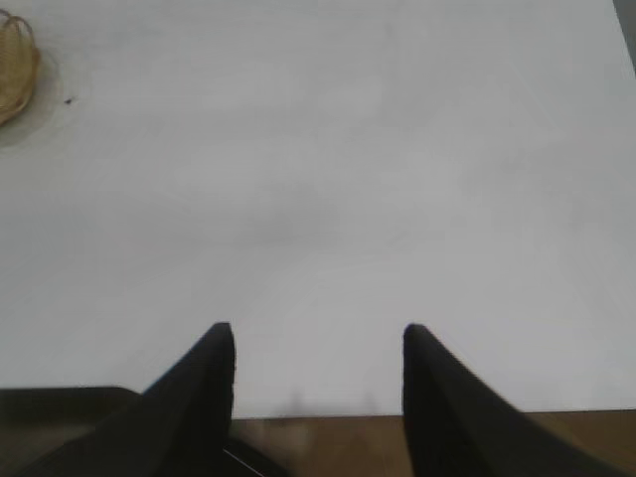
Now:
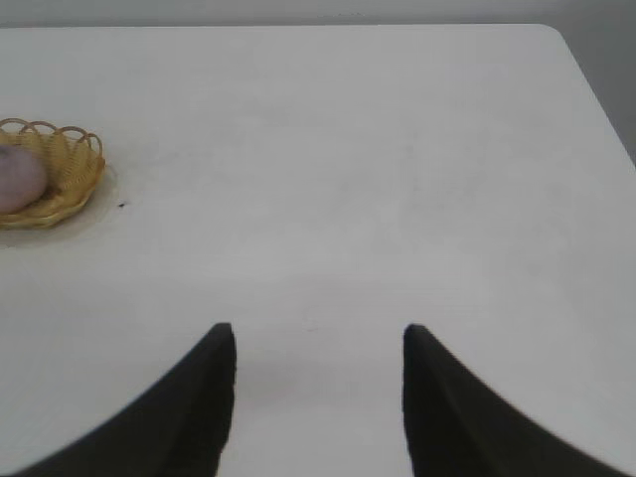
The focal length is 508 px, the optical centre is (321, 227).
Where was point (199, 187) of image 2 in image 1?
[152, 78]
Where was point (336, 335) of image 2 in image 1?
[305, 248]
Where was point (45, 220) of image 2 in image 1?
out of view
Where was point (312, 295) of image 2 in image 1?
[281, 206]
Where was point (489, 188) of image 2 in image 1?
[468, 78]
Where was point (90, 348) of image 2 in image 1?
[60, 265]
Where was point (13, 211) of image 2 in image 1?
out of view
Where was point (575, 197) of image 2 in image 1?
[557, 88]
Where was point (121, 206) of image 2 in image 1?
[68, 102]
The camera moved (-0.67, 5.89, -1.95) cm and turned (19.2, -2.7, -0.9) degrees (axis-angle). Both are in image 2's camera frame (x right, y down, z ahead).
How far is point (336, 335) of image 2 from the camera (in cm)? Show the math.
Same point in image 1: (305, 248)
Lens distortion: small
Without the rotation = (305, 248) rotated by (-19.2, 2.7, 0.9) degrees = (327, 428)
Parallax in y = 428 − 335 = 93 px
Pixels from centre = 428 − 227 = 201 px
Depth = (focal length × move down − pixels from centre × move ahead) / parallax = (508 × 5.89 − 201 × (-1.95)) / 93 = (2992.12 − (-391.95)) / 93 = 3384.07 / 93 = 36.4 cm
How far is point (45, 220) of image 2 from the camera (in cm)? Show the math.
Same point in image 1: out of view, so can't triangulate
Depth ≈ 42.3 cm
